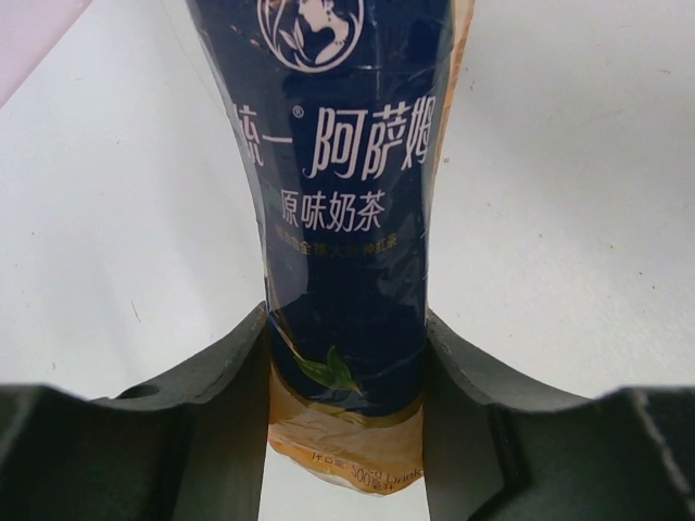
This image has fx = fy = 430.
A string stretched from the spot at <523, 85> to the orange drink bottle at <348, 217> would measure 27.6 cm.
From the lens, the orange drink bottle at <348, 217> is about 8.7 cm away.
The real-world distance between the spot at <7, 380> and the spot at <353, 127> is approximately 61.5 cm.
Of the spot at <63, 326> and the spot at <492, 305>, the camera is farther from the spot at <63, 326>.
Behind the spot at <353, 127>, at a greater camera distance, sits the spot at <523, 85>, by 22.5 cm.
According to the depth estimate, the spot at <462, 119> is 31.8 cm from the camera.
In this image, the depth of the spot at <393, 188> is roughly 8.7 cm.
